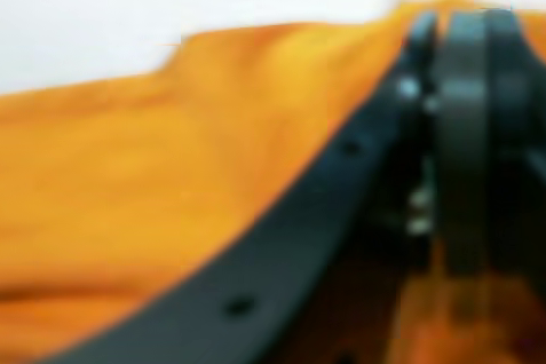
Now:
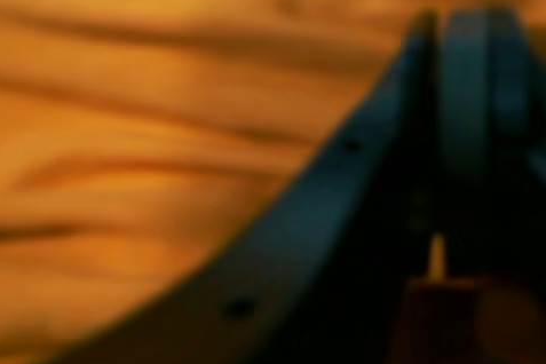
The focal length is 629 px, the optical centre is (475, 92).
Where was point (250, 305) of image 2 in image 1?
on the gripper
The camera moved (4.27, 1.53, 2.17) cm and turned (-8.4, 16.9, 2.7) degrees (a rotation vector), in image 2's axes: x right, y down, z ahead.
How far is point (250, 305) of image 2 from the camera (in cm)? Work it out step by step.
In image 1: it moves with the camera, so can't triangulate
Estimated depth ~ 5.9 cm
